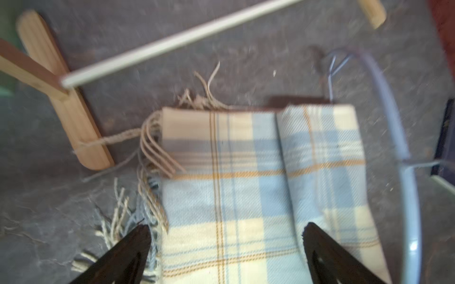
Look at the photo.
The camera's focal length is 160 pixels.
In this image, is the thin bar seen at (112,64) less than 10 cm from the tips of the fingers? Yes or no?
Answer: no
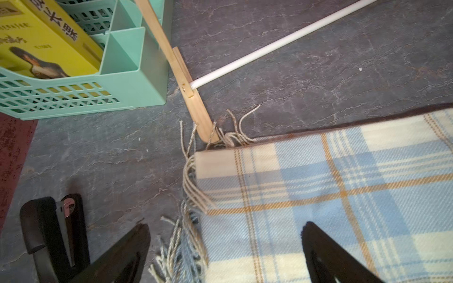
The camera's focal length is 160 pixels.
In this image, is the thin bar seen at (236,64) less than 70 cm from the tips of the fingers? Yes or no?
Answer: yes
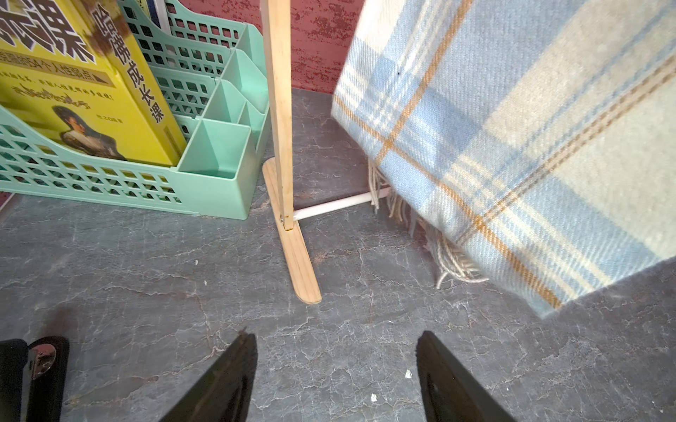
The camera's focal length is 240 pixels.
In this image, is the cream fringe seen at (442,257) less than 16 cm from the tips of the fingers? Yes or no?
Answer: no
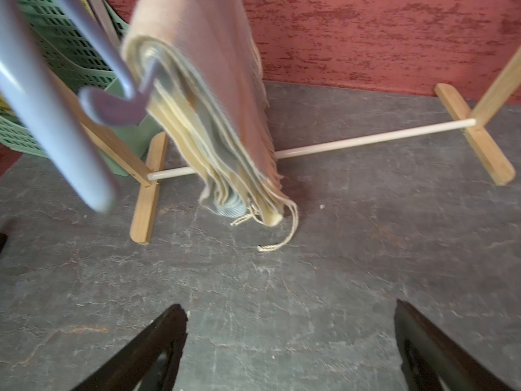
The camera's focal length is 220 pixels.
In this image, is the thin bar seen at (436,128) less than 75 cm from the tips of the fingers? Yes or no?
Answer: yes
